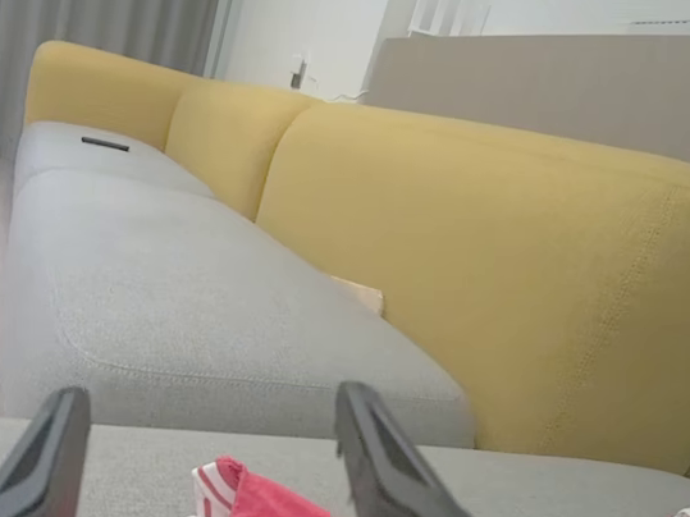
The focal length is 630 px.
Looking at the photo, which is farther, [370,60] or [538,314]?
[370,60]

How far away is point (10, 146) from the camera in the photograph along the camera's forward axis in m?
3.265

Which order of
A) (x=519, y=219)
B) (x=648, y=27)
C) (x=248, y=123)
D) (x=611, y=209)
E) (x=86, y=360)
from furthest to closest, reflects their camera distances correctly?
(x=248, y=123), (x=648, y=27), (x=519, y=219), (x=611, y=209), (x=86, y=360)

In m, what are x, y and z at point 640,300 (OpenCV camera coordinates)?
(0.334, 0.052, 0.803)

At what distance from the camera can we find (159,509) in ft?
1.089

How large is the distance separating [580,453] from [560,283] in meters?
0.219

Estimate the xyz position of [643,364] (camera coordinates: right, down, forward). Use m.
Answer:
(0.355, 0.132, 0.832)

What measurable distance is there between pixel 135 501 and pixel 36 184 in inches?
47.32

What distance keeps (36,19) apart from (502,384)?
326.6 cm

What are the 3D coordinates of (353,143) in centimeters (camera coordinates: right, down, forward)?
(1.2, -23.5, 138.5)

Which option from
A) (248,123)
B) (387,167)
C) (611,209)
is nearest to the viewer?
(611,209)

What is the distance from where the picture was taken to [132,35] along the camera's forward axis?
11.296 ft

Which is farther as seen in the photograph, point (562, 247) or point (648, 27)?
point (648, 27)

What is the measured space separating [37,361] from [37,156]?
48.15 inches

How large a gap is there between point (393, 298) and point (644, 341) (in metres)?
0.411

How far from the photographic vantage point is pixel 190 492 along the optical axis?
0.358m

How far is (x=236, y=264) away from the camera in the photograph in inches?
39.07

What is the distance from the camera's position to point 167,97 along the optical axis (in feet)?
9.031

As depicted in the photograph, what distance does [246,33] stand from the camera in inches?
122.28

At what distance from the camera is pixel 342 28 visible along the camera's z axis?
2210 millimetres

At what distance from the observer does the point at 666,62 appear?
3.861 ft

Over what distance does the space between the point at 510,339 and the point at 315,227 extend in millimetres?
644

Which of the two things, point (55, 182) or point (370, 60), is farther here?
point (370, 60)
